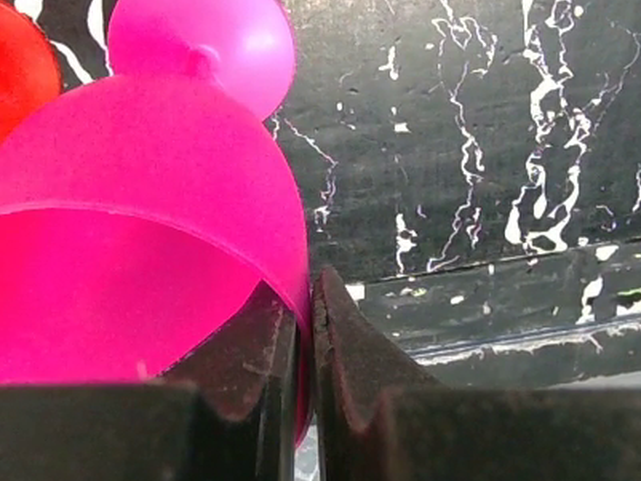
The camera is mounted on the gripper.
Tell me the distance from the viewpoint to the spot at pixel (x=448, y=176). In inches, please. 13.1
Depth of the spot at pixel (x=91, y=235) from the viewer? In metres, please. 0.166
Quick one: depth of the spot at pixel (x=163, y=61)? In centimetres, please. 24.3
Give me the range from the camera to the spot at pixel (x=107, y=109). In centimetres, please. 11.8
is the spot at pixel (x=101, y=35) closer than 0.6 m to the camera yes
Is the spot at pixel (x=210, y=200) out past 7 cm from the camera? yes
